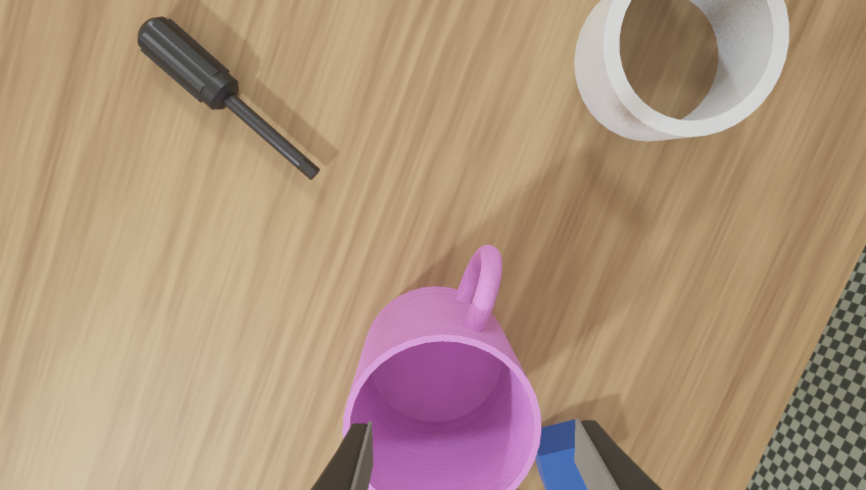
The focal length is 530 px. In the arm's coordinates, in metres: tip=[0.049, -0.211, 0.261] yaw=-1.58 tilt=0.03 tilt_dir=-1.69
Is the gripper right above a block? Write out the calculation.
Block: at (559, 457)
Spot straight below the gripper: (445, 303)
Error right in the picture ≈ 0.064 m
Error up in the picture ≈ -0.086 m
Picture right, in the arm's axes = (cos(yaw), sin(yaw)) = (cos(-1.58), sin(-1.58)) = (-0.009, -1.000)
Picture up, in the arm's axes = (-sin(yaw), cos(yaw)) = (1.000, -0.009)
Move = error right · picture right + error up · picture up = 0.064 · (-0.009, -1.000) + (-0.086) · (1.000, -0.009) = (-0.087, -0.063) m
Goal = tip + move = (0.049, -0.211) + (-0.087, -0.063) = (-0.038, -0.274) m
Length of the move = √((-0.087)² + (-0.063)²) = 0.107 m
Lined up (within 0.02 m)? 0.107 ≥ 0.02, so no
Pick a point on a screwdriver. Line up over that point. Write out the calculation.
Screwdriver: at (209, 82)
Spot straight below the gripper: (445, 303)
Error right in the picture ≈ -0.123 m
Error up in the picture ≈ 0.127 m
Picture right, in the arm's axes = (cos(yaw), sin(yaw)) = (cos(-1.58), sin(-1.58)) = (-0.009, -1.000)
Picture up, in the arm's axes = (-sin(yaw), cos(yaw)) = (1.000, -0.009)
Move = error right · picture right + error up · picture up = -0.123 · (-0.009, -1.000) + 0.127 · (1.000, -0.009) = (0.128, 0.122) m
Goal = tip + move = (0.049, -0.211) + (0.128, 0.122) = (0.177, -0.089) m
Length of the move = √(0.128² + 0.122²) = 0.177 m
Lined up before the move (within 0.02 m)? 0.177 ≥ 0.02, so no
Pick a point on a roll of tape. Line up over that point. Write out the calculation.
Roll of tape: at (731, 90)
Spot straight below the gripper: (445, 303)
Error right in the picture ≈ 0.154 m
Error up in the picture ≈ 0.118 m
Picture right, in the arm's axes = (cos(yaw), sin(yaw)) = (cos(-1.58), sin(-1.58)) = (-0.009, -1.000)
Picture up, in the arm's axes = (-sin(yaw), cos(yaw)) = (1.000, -0.009)
Move = error right · picture right + error up · picture up = 0.154 · (-0.009, -1.000) + 0.118 · (1.000, -0.009) = (0.117, -0.155) m
Goal = tip + move = (0.049, -0.211) + (0.117, -0.155) = (0.166, -0.366) m
Length of the move = √(0.117² + (-0.155)²) = 0.194 m
Lined up before the move (within 0.02 m)? 0.194 ≥ 0.02, so no
